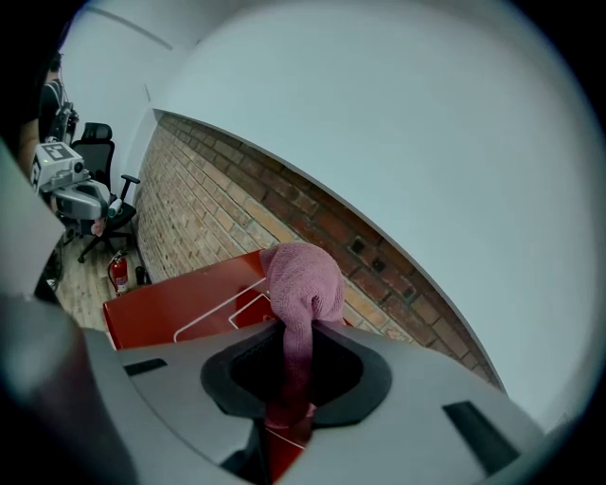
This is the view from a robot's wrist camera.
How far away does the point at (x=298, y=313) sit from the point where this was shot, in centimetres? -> 8.9 centimetres.
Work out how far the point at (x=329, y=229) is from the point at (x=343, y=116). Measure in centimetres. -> 27.6 centimetres.
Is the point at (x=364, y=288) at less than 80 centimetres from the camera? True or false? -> True.
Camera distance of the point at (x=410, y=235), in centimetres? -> 21.4 centimetres.
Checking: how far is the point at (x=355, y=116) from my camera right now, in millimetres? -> 218 millimetres.
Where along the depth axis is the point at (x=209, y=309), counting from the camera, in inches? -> 4.0 inches.
